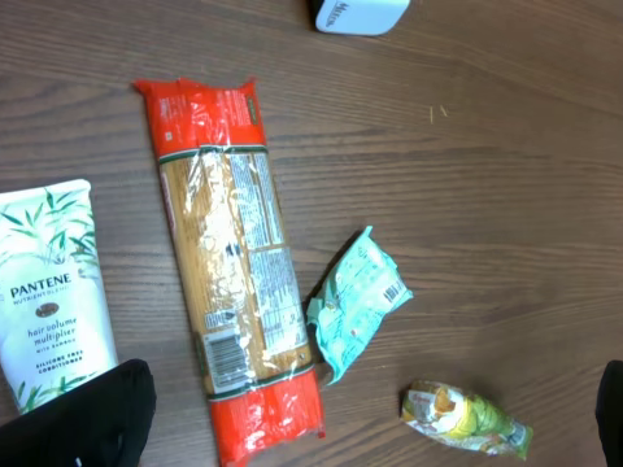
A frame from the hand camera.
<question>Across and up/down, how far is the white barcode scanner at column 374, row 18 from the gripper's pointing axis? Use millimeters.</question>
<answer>6 mm to the right, 81 mm up.</answer>
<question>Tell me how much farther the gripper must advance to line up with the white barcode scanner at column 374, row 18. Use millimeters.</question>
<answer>392 mm.</answer>
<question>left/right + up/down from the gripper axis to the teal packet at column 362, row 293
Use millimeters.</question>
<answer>5 mm to the left, 140 mm down.</answer>
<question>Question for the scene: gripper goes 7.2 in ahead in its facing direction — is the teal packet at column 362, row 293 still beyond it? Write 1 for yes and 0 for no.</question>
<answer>1</answer>
